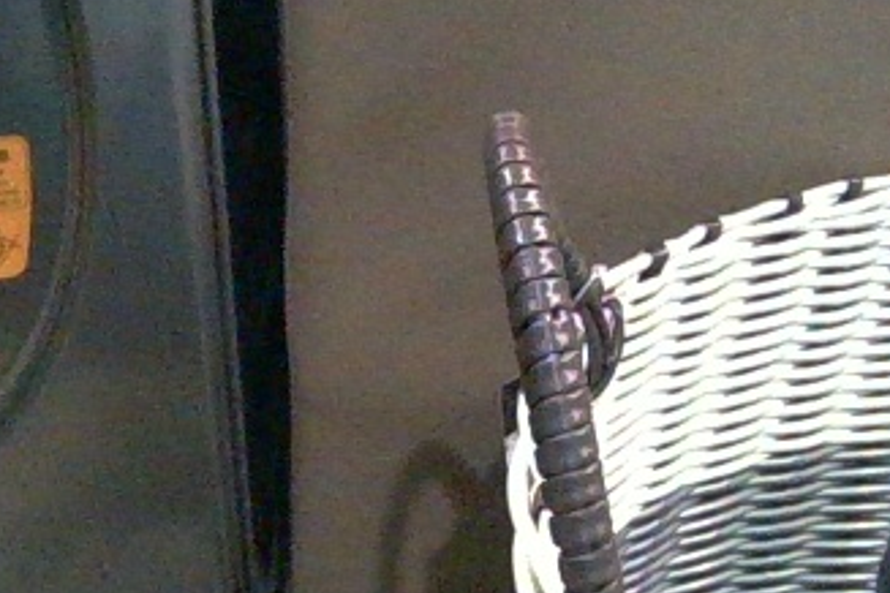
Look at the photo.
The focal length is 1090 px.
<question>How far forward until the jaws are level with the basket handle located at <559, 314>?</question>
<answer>Looks like 3.9 in.</answer>
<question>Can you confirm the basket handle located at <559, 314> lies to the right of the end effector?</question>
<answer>Yes</answer>
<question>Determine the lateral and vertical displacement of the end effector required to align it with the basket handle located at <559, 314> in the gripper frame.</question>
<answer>It's 1.4 in to the right and 1.3 in down.</answer>
